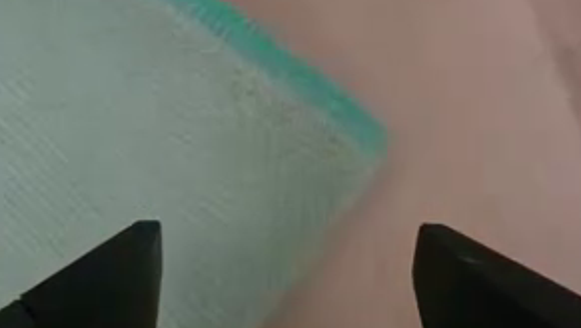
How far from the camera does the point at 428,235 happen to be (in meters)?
0.103

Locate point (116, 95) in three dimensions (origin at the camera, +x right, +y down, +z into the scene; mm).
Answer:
(-41, -16, 149)

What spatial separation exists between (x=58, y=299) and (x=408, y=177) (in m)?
0.086

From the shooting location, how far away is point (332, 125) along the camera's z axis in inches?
5.67

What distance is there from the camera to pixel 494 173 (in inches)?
5.52

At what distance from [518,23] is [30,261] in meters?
0.121

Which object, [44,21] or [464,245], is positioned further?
[44,21]

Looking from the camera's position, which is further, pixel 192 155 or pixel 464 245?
pixel 192 155

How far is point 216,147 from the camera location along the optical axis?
5.71 inches

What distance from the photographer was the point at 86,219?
0.143 m

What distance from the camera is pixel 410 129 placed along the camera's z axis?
5.64 inches

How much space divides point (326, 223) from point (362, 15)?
49 millimetres

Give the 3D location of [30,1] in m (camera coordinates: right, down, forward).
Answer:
(-0.065, -0.041, 0.155)

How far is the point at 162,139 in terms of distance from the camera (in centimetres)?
14.6

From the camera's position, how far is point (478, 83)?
0.145m

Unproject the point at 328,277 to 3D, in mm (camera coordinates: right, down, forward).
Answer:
(8, 24, 138)

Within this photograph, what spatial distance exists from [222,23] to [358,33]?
0.104 ft

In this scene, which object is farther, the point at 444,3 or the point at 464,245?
the point at 444,3

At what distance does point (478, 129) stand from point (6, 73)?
0.111m

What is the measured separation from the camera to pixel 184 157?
0.145 m

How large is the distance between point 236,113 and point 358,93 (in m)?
0.028
